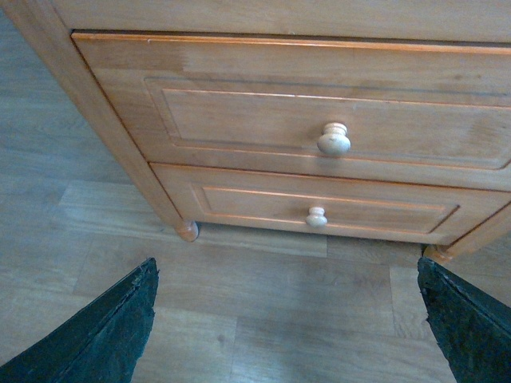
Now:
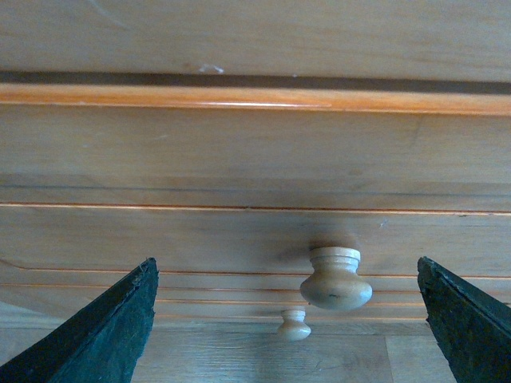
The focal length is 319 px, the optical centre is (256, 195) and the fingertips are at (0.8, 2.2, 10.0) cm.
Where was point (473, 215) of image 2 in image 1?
[392, 102]
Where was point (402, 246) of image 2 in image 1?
[367, 126]
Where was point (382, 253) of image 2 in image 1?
[357, 132]
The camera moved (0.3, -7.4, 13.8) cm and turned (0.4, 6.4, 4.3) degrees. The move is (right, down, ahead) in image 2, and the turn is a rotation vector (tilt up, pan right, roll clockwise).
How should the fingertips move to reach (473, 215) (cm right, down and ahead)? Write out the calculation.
In image 1: (392, 102)
Lens distortion: small
Without the rotation = (392, 102) rotated by (-0.4, -6.4, -4.3) degrees = (345, 100)
Parallax in x = 345 - 473 = -128 px
Pixels from centre = 345 - 256 = 89 px
Depth = (focal length × move right - pixels from centre × move ahead) / parallax = (319 × 0.3 - 89 × 13.8) / (-128) = (95.7 - 1228.2) / (-128) = -1132.5 / (-128) = 8.8 cm
Right of the camera = (x - centre x) × depth / focal length = (473 - 256) × 8.8 / 319 = 6.0 cm
Down from the camera = (y - centre y) × depth / focal length = (215 - 195) × 8.8 / 319 = 0.6 cm
Offset = (right, down, depth) - fingertips = (6.0, 0.6, 8.8) - (0.8, 2.2, 10.0) = (5.2, -1.6, -1.2) cm
Is that point where the fingertips would close? no
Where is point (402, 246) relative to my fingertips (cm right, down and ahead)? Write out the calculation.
In image 1: (367, 126)
Lens distortion: small
Without the rotation = (367, 126) rotated by (-0.4, -6.4, -4.3) degrees = (323, 124)
Parallax in y = 124 - 246 = -122 px
Pixels from centre = 124 - 195 = -71 px
Depth = (focal length × move down - pixels from centre × move ahead) / parallax = (319 × (-7.4) - (-71) × 13.8) / (-122) = (-2360.6 - (-979.8)) / (-122) = -1380.8 / (-122) = 11.3 cm
Right of the camera = (x - centre x) × depth / focal length = (402 - 256) × 11.3 / 319 = 5.2 cm
Down from the camera = (y - centre y) × depth / focal length = (246 - 195) × 11.3 / 319 = 1.8 cm
Offset = (right, down, depth) - fingertips = (5.2, 1.8, 11.3) - (0.8, 2.2, 10.0) = (4.4, -0.4, 1.3) cm
Is that point where the fingertips would close? maybe
